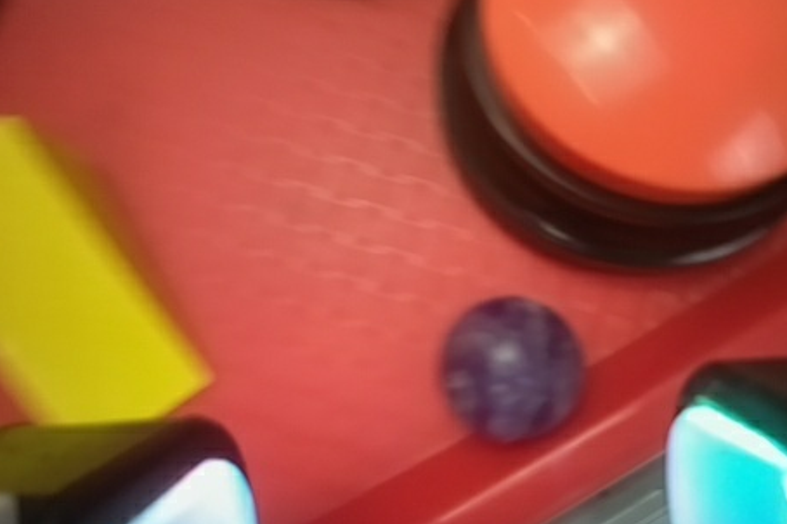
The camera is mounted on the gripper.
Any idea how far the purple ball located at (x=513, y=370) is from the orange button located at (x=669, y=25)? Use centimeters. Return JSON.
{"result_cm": 6.6}
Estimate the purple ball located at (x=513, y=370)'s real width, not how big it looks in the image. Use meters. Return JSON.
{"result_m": 0.025}
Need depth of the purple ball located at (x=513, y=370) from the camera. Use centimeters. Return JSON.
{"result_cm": 9.7}
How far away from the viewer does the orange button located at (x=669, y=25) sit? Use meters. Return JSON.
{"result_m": 0.100}
